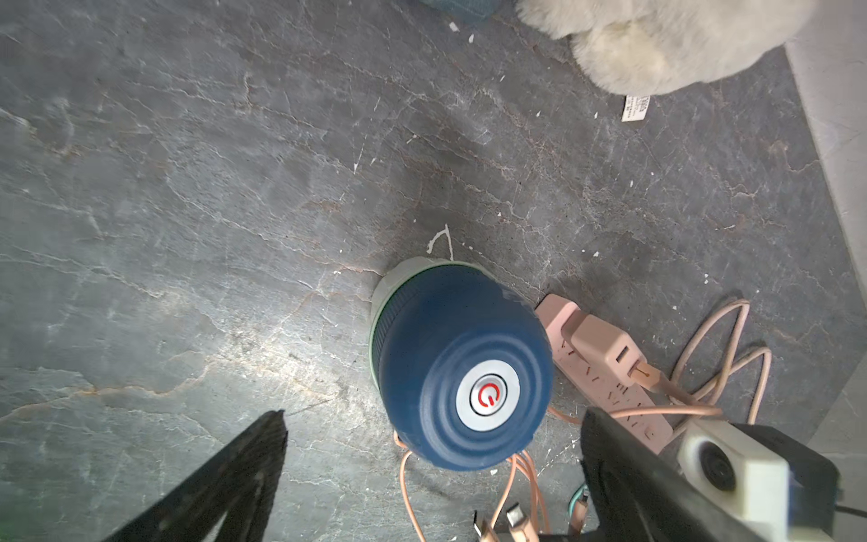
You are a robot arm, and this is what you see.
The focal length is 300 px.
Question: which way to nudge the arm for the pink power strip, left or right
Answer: right

